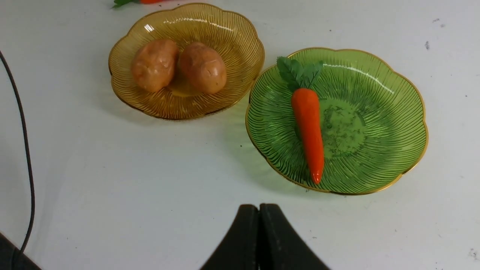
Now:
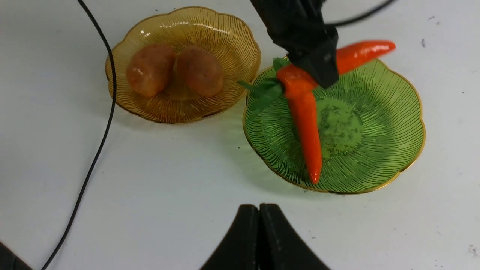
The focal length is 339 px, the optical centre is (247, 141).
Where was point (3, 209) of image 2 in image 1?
[3, 201]
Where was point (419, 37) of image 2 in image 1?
[423, 39]
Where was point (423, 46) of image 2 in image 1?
[427, 49]
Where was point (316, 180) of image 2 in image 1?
[318, 180]
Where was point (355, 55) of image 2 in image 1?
moved
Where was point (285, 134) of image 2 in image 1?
[288, 133]
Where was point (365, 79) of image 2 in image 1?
[369, 80]
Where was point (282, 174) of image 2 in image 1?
[284, 173]
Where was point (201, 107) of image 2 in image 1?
[204, 104]
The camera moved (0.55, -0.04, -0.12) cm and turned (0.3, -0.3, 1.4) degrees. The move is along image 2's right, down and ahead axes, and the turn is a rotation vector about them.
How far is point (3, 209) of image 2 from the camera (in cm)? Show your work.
Match in image 1: (3, 201)
Lens distortion: small
With the camera's turn undone = (3, 201) rotated by (-0.3, 0.3, -1.4) degrees = (7, 209)
Parallax in x = 7 - 3 = 4 px, too small to triangulate
Depth ≈ 48.4 cm
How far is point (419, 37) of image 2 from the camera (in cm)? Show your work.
Match in image 1: (423, 39)
Lens distortion: small
With the camera's turn undone = (423, 39) rotated by (-0.3, 0.3, -1.4) degrees = (422, 36)
Parallax in x = 422 - 419 = 3 px, too small to triangulate
Depth ≈ 59.9 cm
